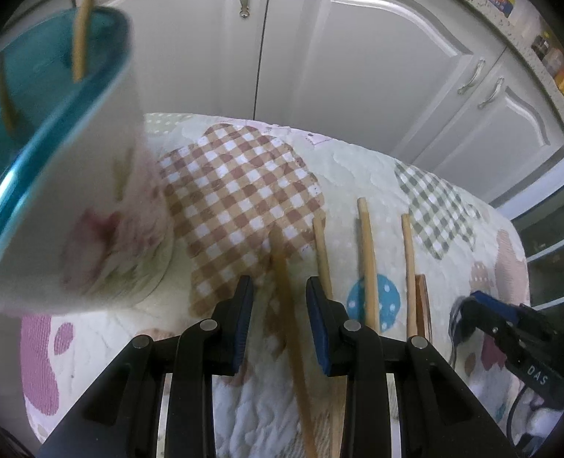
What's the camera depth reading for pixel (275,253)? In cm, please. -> 14.0 centimeters.
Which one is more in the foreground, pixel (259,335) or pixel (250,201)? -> Pixel (259,335).
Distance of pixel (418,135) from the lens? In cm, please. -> 45.4 centimeters.
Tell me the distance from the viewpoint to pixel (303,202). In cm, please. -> 15.6 centimeters.
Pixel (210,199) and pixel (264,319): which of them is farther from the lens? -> Pixel (210,199).
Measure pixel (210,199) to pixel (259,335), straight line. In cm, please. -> 9.3 centimeters.
